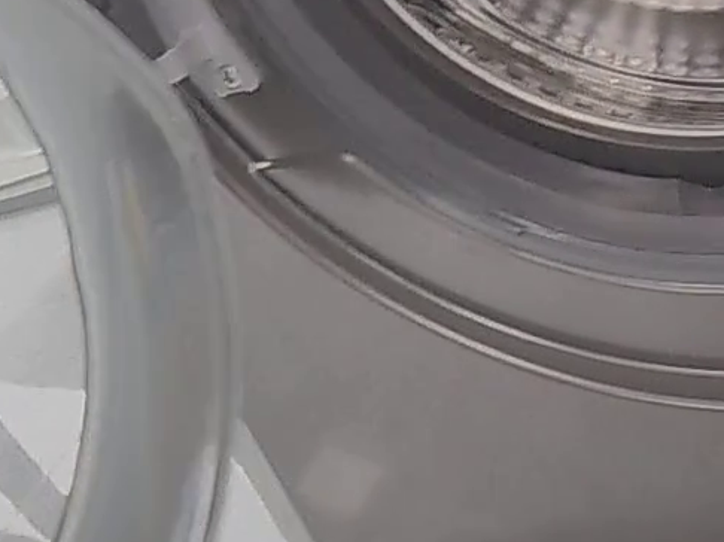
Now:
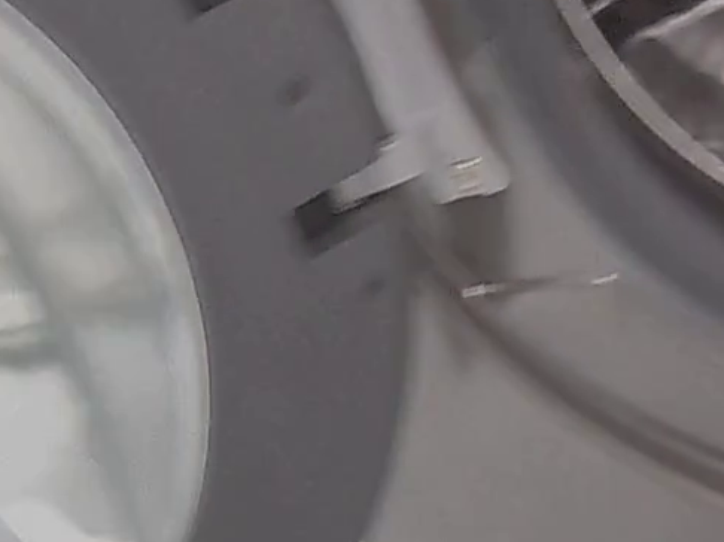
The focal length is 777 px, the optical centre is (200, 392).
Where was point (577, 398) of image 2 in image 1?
[347, 257]
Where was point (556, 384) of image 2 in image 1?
[329, 246]
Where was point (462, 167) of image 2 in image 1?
[225, 72]
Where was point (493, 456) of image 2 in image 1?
[293, 305]
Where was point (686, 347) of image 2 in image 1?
[420, 216]
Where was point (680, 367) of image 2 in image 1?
[419, 231]
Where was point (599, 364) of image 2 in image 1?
[359, 229]
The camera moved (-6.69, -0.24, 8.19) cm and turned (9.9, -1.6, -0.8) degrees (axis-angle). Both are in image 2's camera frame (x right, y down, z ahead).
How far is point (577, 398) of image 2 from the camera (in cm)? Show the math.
Same point in image 1: (347, 257)
Lens distortion: too large to triangulate
Depth ≈ 28.7 cm
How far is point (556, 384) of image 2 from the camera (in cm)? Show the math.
Same point in image 1: (329, 246)
Lens distortion: too large to triangulate
Depth ≈ 28.9 cm
